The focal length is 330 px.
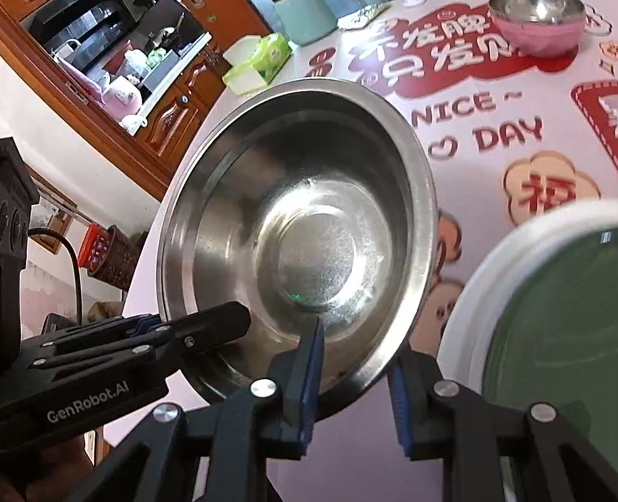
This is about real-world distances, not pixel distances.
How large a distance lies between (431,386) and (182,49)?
88.32 inches

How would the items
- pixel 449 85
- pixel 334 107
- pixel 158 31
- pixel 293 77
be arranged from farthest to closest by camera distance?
pixel 158 31 → pixel 293 77 → pixel 449 85 → pixel 334 107

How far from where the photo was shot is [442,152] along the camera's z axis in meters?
0.273

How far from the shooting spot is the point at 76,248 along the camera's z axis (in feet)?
4.153

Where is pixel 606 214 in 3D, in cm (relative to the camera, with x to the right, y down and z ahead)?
(19.5, -2.3, 14.7)

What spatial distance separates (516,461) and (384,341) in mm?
53

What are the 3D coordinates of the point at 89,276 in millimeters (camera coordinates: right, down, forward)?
(-1003, 119, 1225)

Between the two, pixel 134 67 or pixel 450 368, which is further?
pixel 134 67

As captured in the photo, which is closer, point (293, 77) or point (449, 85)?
point (449, 85)

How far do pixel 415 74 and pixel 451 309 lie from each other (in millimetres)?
310

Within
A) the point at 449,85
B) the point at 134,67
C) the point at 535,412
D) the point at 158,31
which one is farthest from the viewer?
the point at 158,31

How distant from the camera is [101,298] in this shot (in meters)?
1.372

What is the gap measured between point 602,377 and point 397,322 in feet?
0.463

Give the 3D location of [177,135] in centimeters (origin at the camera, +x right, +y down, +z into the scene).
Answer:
(-67.3, -56.4, 146.2)

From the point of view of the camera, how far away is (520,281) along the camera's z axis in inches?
6.27

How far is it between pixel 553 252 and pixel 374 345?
0.140m

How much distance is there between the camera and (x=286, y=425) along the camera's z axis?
73 millimetres

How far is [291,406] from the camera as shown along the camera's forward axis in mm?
76

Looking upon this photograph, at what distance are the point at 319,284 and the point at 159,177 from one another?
134.9 cm

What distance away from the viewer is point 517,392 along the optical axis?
0.443ft

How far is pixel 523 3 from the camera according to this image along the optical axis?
9.60 inches

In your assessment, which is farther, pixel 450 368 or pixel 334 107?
pixel 450 368

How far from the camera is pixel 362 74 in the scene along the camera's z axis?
41.8 centimetres
